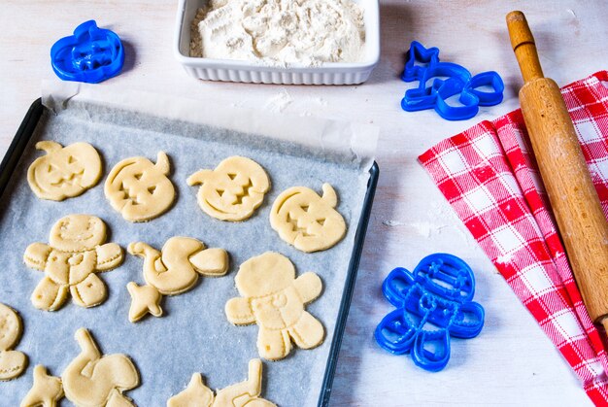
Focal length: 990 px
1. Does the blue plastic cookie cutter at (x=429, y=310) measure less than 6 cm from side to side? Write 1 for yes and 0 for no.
0
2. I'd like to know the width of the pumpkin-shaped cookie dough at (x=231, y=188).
7.2 cm
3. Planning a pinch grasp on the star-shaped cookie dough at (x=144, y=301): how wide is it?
3.1 cm
